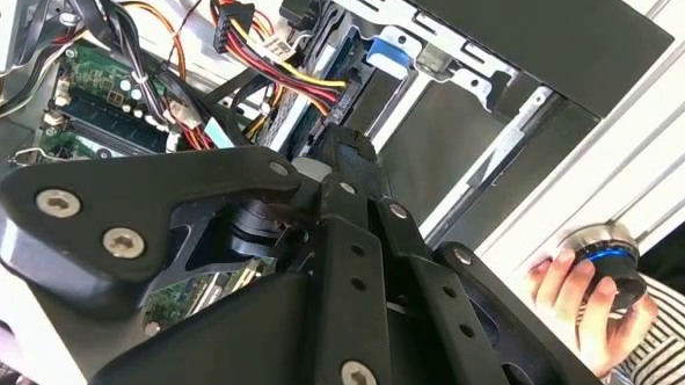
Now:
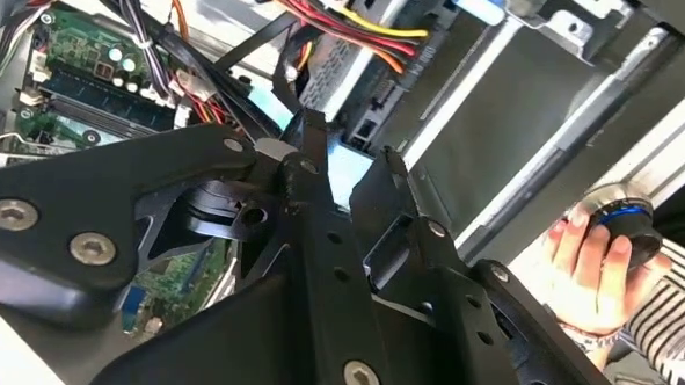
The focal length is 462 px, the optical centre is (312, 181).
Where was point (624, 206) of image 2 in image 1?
[608, 248]
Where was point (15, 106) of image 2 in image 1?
[42, 124]
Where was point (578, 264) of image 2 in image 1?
[559, 297]
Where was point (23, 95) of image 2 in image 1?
[47, 116]
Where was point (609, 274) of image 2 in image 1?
[591, 312]
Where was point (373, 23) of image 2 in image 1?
[306, 74]
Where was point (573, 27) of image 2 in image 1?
[475, 82]
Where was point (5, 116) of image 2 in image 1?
[33, 133]
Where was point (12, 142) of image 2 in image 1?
[38, 155]
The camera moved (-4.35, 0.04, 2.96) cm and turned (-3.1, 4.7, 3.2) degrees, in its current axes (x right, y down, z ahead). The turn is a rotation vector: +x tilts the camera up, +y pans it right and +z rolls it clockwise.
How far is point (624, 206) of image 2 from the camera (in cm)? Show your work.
In image 1: (608, 248)
Lens distortion: small
With the camera's turn undone = (608, 248) rotated by (3.1, -4.7, -3.2) degrees = (558, 205)
Shift in x = 558 - 624 = -66 px
Pixels from centre = 558 - 312 = 246 px
Depth = (focal length * move right - pixels from centre * move ahead) / shift = (462 * (-4.35) - 246 * 2.96) / (-66) = (-2009.7 - 728.16) / (-66) = -2737.86 / (-66) = 41.5 cm
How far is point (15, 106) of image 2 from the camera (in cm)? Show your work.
In image 1: (42, 124)
Lens distortion: small
With the camera's turn undone = (42, 124) rotated by (3.1, -4.7, -3.2) degrees = (-18, 112)
Shift in x = -18 - 15 = -33 px
Pixels from centre = -18 - 312 = -330 px
Depth = (focal length * move right - pixels from centre * move ahead) / shift = (462 * (-4.35) - (-330) * 2.96) / (-33) = (-2009.7 - (-976.8)) / (-33) = -1032.9 / (-33) = 31.3 cm
